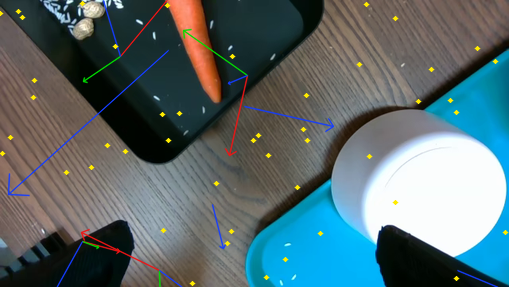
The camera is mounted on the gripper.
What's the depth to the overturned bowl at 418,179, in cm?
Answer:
16.8 cm
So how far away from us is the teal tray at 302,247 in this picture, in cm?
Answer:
24.5 cm
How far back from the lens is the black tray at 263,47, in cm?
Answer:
22.3 cm
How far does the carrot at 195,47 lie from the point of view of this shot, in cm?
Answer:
20.9 cm
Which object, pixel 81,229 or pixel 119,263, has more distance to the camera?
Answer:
pixel 81,229
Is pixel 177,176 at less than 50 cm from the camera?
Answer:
yes
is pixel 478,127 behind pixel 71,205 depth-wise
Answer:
no
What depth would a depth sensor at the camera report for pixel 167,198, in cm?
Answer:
25.5 cm
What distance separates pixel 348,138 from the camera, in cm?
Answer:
23.1 cm
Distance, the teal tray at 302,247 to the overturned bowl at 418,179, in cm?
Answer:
12.4 cm
